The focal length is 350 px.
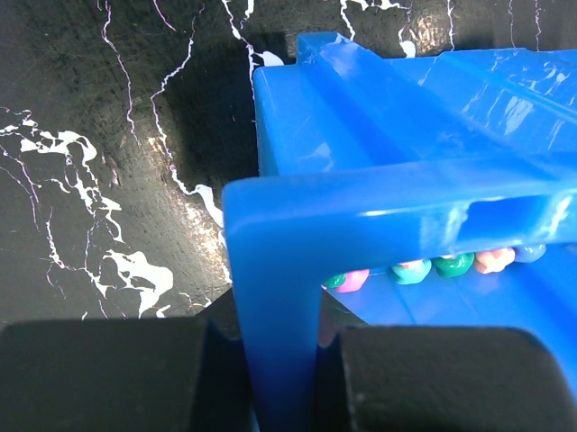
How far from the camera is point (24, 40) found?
143 millimetres

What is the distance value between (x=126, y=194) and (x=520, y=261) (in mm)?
229

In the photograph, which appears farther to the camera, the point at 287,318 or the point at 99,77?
the point at 99,77

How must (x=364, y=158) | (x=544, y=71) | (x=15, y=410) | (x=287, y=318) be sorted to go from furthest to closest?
(x=544, y=71)
(x=364, y=158)
(x=287, y=318)
(x=15, y=410)

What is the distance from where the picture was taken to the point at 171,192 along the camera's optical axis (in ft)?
0.597

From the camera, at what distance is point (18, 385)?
32 mm

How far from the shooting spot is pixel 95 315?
0.201 meters

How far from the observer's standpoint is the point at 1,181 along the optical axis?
0.162 m

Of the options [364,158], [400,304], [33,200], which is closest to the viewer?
[364,158]

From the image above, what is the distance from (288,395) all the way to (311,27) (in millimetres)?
158

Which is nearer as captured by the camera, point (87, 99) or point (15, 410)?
point (15, 410)

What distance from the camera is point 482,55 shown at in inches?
6.52

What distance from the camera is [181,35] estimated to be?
155mm

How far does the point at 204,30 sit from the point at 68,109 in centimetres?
7.1

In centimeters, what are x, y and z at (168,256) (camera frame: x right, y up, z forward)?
(-6.8, -2.1, 19.6)

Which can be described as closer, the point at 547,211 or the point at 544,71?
the point at 547,211

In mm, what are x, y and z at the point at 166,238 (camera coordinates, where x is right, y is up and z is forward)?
(-67, -10, 191)

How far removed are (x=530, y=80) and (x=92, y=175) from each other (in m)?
0.195

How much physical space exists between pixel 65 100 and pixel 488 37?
21.3cm

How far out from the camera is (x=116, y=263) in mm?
191

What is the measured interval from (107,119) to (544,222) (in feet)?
0.559

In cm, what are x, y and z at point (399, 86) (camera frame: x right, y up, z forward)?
(3.4, 4.1, 10.9)

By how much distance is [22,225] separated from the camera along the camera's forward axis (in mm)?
172
